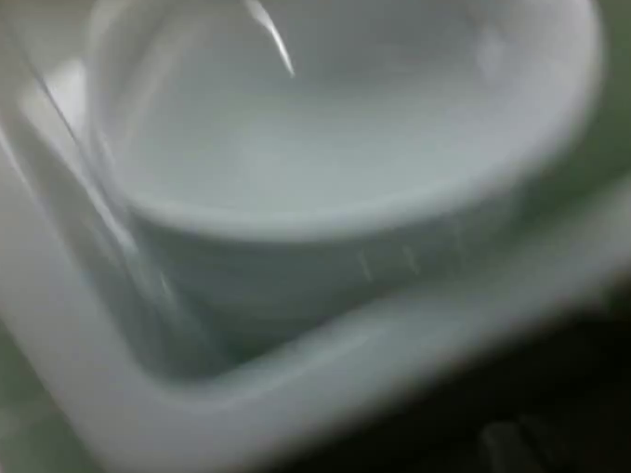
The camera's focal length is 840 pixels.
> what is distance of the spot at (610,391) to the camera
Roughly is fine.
32 cm.
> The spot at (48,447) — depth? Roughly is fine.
33 cm.
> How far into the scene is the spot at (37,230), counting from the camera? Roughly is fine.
23 cm.
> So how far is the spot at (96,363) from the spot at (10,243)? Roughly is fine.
4 cm.
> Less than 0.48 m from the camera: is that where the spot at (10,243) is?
Yes.
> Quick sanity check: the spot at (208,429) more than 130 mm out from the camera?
Yes.
